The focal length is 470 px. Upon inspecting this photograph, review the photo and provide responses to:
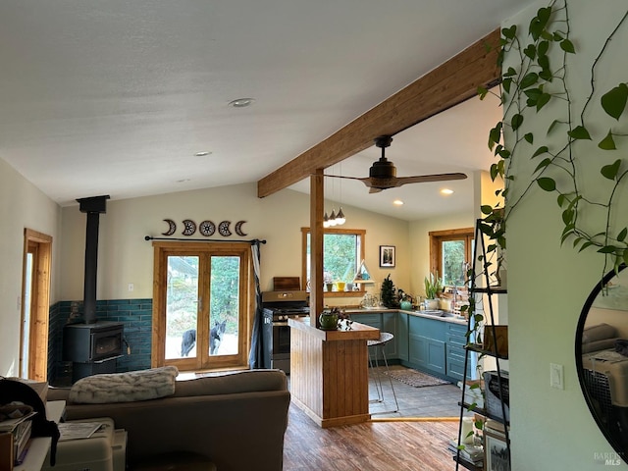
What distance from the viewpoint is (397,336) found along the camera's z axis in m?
7.35

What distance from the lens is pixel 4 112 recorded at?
2404 millimetres

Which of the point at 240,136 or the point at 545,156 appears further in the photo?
the point at 240,136

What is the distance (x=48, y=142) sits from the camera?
313 cm

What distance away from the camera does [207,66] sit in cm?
226

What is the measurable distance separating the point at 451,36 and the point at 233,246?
17.2 feet

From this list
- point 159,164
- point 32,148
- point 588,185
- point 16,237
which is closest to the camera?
point 588,185

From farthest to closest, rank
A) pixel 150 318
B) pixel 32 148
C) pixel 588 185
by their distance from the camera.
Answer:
1. pixel 150 318
2. pixel 32 148
3. pixel 588 185

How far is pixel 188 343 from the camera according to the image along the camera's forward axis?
689cm

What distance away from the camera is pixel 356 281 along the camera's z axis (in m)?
7.45

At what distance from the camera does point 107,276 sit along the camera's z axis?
21.4 ft

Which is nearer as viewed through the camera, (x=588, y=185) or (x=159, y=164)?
(x=588, y=185)

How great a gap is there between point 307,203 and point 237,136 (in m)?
3.72

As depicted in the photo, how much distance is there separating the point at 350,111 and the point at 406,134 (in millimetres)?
930

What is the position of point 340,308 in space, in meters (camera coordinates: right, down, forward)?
(0.43, 1.16, 7.45)

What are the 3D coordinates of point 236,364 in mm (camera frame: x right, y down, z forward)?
(-1162, 1947, 7098)

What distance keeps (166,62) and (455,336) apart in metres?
5.23

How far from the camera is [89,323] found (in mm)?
5965

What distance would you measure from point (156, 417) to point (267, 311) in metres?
4.01

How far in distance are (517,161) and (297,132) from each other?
7.60ft

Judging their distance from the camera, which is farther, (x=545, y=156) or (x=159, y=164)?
(x=159, y=164)

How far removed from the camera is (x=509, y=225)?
2.24 m

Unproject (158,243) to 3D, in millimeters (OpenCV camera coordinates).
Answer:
(-2230, 120, 6746)
